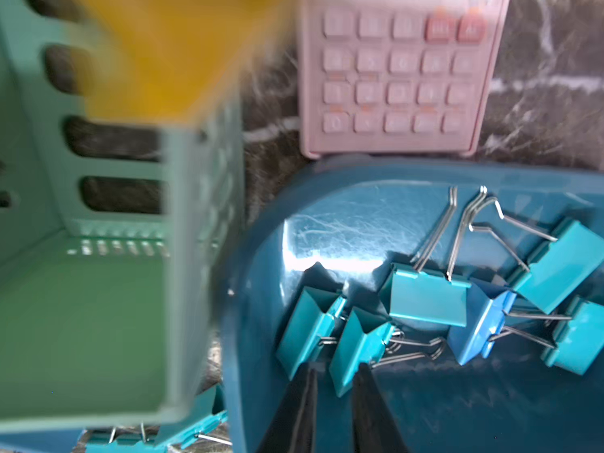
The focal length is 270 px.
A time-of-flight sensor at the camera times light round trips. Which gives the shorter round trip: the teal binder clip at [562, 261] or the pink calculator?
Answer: The pink calculator
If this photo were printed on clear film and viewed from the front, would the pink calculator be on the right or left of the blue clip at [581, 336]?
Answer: Left
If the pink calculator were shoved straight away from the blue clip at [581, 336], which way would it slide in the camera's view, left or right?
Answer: Left
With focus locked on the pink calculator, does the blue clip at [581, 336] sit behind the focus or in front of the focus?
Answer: Behind the focus
